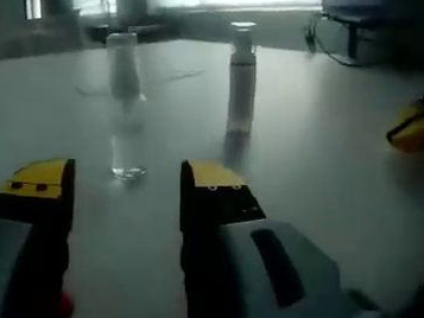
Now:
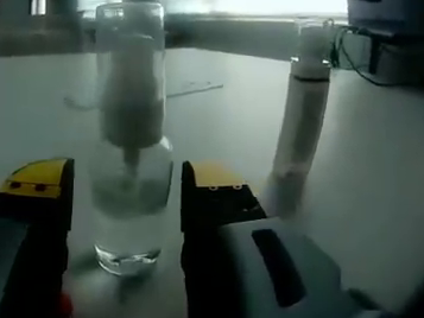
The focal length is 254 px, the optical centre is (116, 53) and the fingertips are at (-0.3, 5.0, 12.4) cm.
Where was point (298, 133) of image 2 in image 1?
[235, 103]
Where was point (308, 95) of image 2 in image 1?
[240, 76]
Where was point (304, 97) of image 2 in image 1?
[238, 78]
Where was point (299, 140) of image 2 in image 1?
[237, 108]
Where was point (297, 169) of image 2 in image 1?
[240, 128]
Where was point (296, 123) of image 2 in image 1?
[234, 96]
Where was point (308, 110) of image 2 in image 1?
[242, 88]
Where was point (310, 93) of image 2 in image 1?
[242, 74]
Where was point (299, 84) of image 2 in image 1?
[235, 69]
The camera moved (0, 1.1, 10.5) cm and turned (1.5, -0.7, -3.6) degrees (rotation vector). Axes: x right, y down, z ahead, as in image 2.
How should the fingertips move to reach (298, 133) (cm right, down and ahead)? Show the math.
Match in image 1: (235, 103)
Lens distortion: too large to triangulate
Depth ~ 13.7 cm
Right of the camera ~ 12.8 cm
Down from the camera ~ 5.6 cm
From the fingertips = (right, down, depth) - fingertips = (12.8, 5.6, 13.7) - (-0.3, 5.0, 12.4) = (13.1, 0.6, 1.3) cm
If I closed now, would that point be between the fingertips? no
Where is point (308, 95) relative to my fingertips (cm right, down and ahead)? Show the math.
Match in image 1: (240, 76)
Lens distortion: too large to triangulate
Depth ~ 13.2 cm
Right of the camera ~ 12.8 cm
Down from the camera ~ 2.8 cm
From the fingertips = (right, down, depth) - fingertips = (12.8, 2.8, 13.2) - (-0.3, 5.0, 12.4) = (13.1, -2.2, 0.8) cm
If I closed now, would that point be between the fingertips? no
